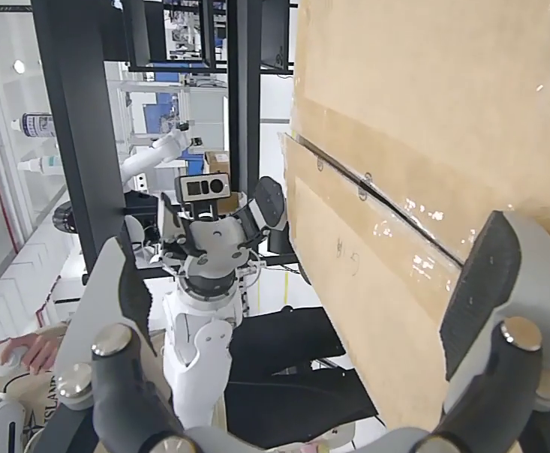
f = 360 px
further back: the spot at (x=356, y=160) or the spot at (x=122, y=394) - the spot at (x=356, y=160)
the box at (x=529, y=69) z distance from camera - 8 centimetres
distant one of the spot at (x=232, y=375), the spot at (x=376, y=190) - the spot at (x=232, y=375)
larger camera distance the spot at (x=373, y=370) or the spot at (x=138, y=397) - the spot at (x=373, y=370)
